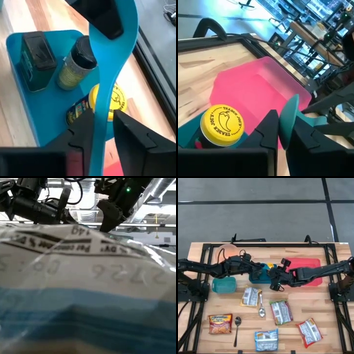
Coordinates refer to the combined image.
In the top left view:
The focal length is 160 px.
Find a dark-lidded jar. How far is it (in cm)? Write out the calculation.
Pixel: (76, 63)
Opposite edges: (66, 57), (90, 72)
Apparent size = sqrt((90 - 66)**2 + (72 - 57)**2) = 28 px
Physical size ~ 4.2 cm
Distance = focal length * physical size / apparent size = 160 * 4.2 / 28 = 24.0 cm
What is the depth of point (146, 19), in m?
2.224
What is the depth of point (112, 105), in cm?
18.9
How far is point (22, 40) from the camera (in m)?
0.214
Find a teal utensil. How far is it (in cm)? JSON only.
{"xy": [104, 73], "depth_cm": 10.8}
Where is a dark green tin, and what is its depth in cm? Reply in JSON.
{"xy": [37, 60], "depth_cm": 20.2}
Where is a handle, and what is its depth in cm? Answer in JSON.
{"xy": [99, 122], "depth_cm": 9.8}
